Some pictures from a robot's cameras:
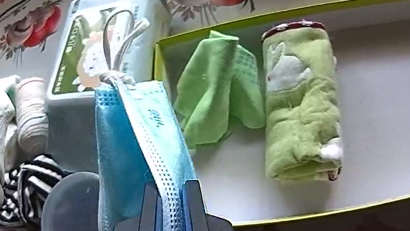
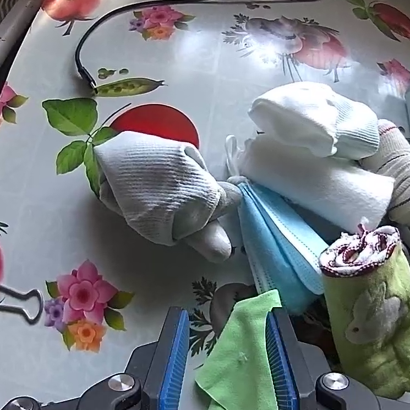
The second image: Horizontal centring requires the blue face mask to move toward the left.
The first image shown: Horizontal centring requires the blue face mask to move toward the right.
